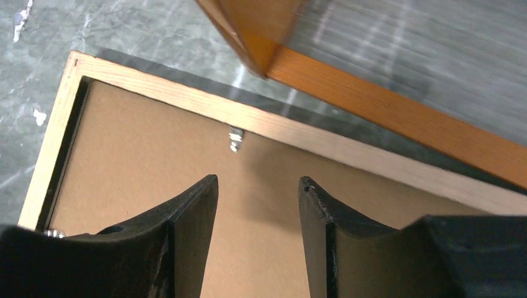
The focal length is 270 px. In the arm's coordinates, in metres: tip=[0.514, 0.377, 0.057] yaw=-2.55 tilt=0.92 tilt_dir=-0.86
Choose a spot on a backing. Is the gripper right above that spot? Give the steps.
Backing: pixel (143, 155)
Where the gripper would land: (267, 177)
Error right in the image ~ -0.089 m
Error up in the image ~ 0.015 m
Image right, in the arm's axes = (cos(yaw), sin(yaw)) = (cos(-2.55), sin(-2.55)) = (-0.830, -0.558)
Image up, in the arm's axes = (-sin(yaw), cos(yaw)) = (0.558, -0.830)
Move = error right * image right + error up * image up = -0.089 * (-0.830, -0.558) + 0.015 * (0.558, -0.830) = (0.082, 0.037) m
Goal = tip + move = (0.514, 0.377) + (0.082, 0.037) = (0.596, 0.414) m
Distance to move = sqrt(0.082**2 + 0.037**2) = 0.090 m
Lined up (within 0.02 m)? 0.090 >= 0.02, so no
